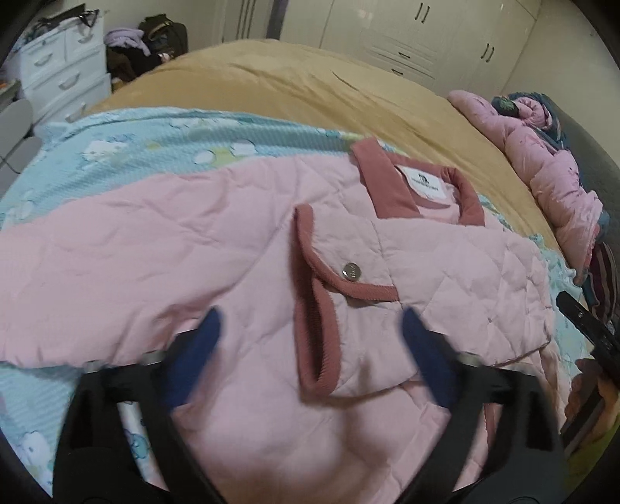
1. Assess if the dark pink collar at pixel (387,182) is at a larger distance from the camera than the pink quilted jacket at pixel (155,252). (Y/N)
Y
2. Say which is more distant from the camera: the snap button at pixel (351,270) or the tan bed cover at pixel (310,89). Answer in a sentence.
It would be the tan bed cover.
3. I need to know: is the spot at pixel (405,110) nearer the camera than the spot at pixel (371,63) is? (Y/N)
Y
4. What distance is the spot at pixel (143,174) from the camera at? Answer in a sentence.
The depth is 23.4 cm.
5. How far is the spot at pixel (127,132) from me, looking through this camera? Answer in a sentence.
The depth is 26.4 cm.
6. Given the spot at pixel (322,401) and the spot at pixel (419,151), return the one farther from the camera. Tell me briefly.
The spot at pixel (419,151).
7. Compute the depth of the spot at pixel (157,154) in camera coordinates. Tell me briefly.
Somewhere near 25.5 cm.
8. dist the spot at pixel (371,63) to the dark pink collar at pixel (387,182)? Tell me briefly.
About 231.6 cm.
